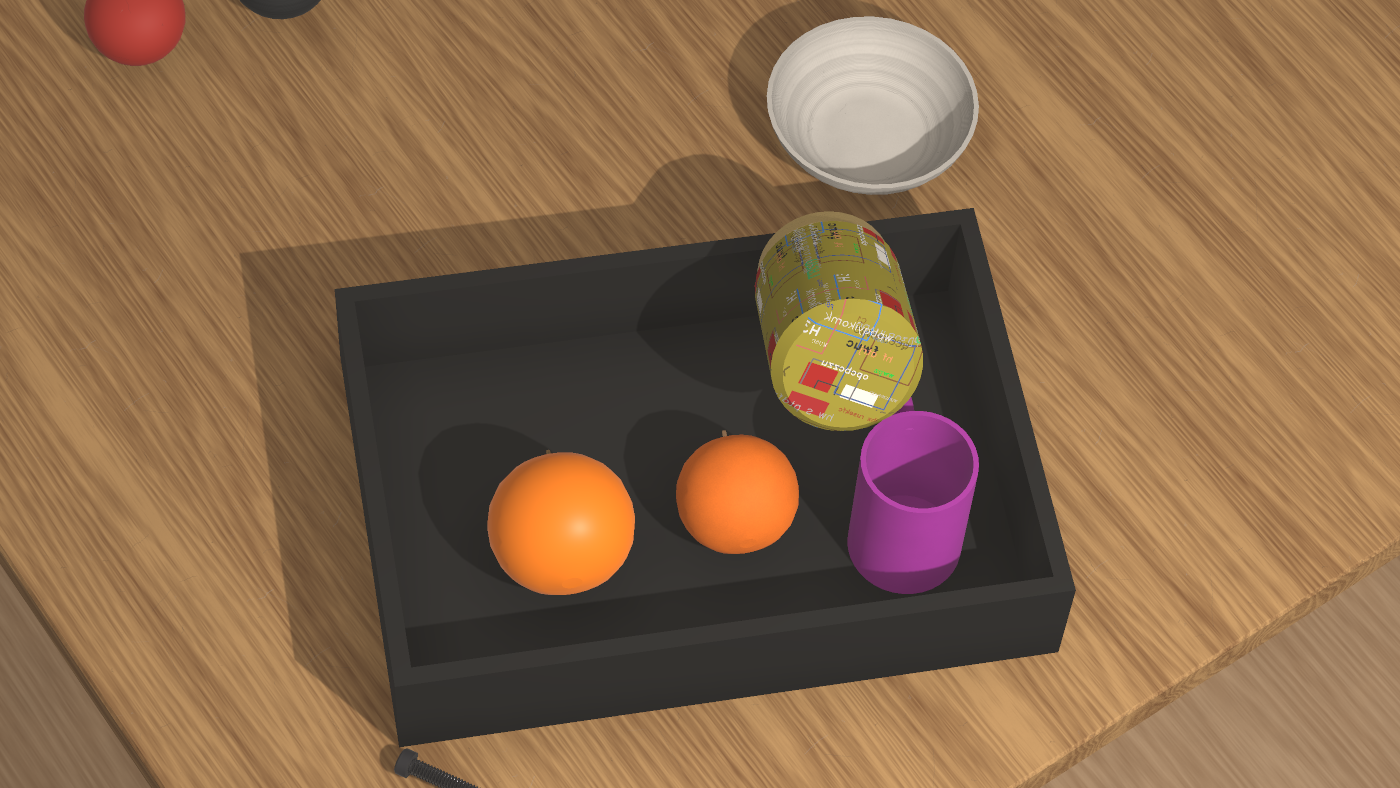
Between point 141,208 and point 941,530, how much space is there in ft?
1.782

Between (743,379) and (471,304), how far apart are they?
171 millimetres

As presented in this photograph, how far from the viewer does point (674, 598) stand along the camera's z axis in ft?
6.600

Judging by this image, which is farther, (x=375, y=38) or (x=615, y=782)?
(x=375, y=38)

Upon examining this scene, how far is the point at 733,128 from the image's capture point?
2190 mm

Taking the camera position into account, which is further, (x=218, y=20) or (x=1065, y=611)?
(x=218, y=20)

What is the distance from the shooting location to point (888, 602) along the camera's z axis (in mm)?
1934

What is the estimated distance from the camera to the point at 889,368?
194.7 cm

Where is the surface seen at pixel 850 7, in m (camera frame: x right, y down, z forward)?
(0.096, -0.248, 2.244)

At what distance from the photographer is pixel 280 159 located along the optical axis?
2164 mm

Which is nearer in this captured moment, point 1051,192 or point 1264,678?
point 1051,192

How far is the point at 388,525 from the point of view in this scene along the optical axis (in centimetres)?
194.6

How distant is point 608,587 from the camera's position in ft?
6.606

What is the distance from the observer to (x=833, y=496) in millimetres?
2051

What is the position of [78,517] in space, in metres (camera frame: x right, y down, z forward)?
(-0.359, 0.071, 2.026)

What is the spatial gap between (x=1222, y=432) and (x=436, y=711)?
50.7cm

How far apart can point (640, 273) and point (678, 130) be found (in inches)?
6.56
